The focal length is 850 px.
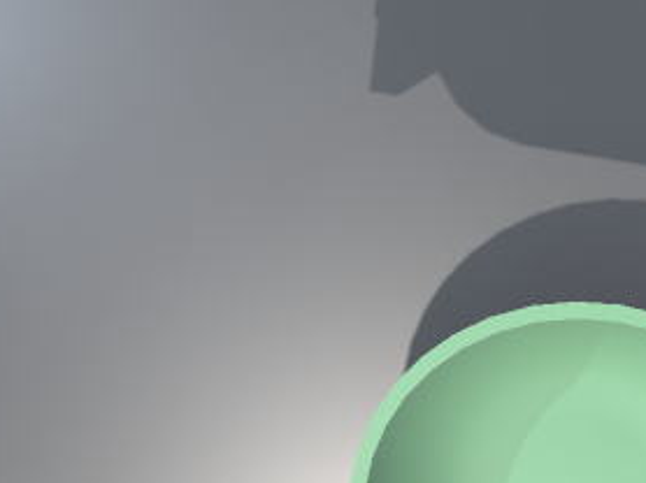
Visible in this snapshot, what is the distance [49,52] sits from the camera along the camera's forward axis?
0.199 metres

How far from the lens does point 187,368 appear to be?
197mm

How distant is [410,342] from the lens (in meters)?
0.183

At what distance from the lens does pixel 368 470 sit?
0.159 m

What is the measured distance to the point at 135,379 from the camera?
0.201 meters

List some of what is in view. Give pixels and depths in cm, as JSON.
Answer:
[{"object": "bowl", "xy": [572, 474], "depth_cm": 17.2}]

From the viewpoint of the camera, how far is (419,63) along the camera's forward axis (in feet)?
0.582

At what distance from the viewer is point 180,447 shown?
19.9cm

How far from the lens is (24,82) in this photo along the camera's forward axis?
20.2cm
